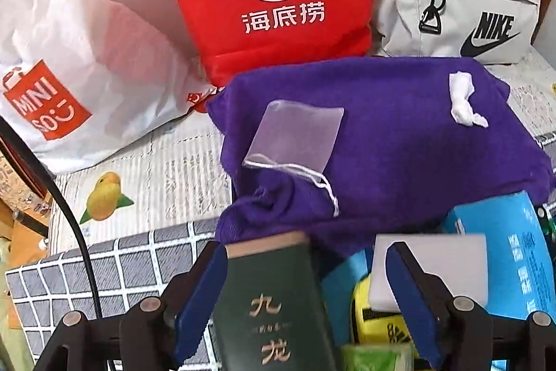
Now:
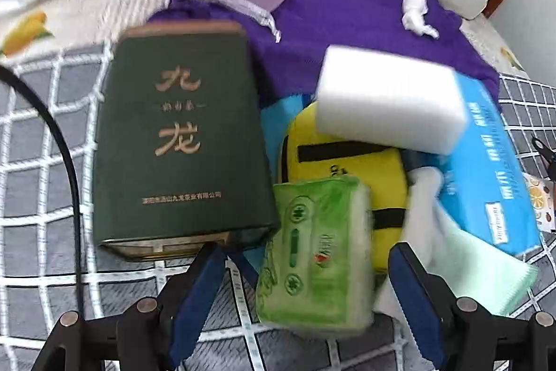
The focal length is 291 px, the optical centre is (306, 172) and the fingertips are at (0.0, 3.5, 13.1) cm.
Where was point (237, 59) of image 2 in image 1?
[303, 272]
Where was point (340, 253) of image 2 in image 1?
out of view
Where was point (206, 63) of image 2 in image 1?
[281, 285]
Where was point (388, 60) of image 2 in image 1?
[426, 242]
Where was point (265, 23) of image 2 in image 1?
[321, 186]
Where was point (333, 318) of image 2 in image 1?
out of view
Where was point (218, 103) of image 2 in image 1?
[296, 318]
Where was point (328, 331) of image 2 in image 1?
out of view
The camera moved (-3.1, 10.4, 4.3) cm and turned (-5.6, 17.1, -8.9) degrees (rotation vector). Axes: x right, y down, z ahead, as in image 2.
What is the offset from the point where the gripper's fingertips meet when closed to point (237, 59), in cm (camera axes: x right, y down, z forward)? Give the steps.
In image 1: (303, 272)
Lens distortion: too large to triangulate
Estimated depth ≈ 13.9 cm
Right of the camera ≈ -3.6 cm
Down from the camera ≈ -5.8 cm
From the fingertips = (right, down, depth) - fingertips = (-3.6, -5.8, 13.9) - (0.0, 3.5, 13.1) = (-3.6, -9.3, 0.8) cm
Would the fingertips close on that exact spot? no
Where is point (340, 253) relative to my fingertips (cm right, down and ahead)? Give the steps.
In image 1: out of view, so can't triangulate
Estimated depth ≈ 12.2 cm
Right of the camera = (x - centre x) × depth / focal length = (340 - 306) × 12.2 / 291 = 1.4 cm
Down from the camera = (y - centre y) × depth / focal length = (253 - 172) × 12.2 / 291 = 3.4 cm
From the fingertips = (right, down, depth) - fingertips = (1.4, 3.4, 12.2) - (0.0, 3.5, 13.1) = (1.4, -0.1, -0.9) cm
Would the fingertips close on that exact spot? yes
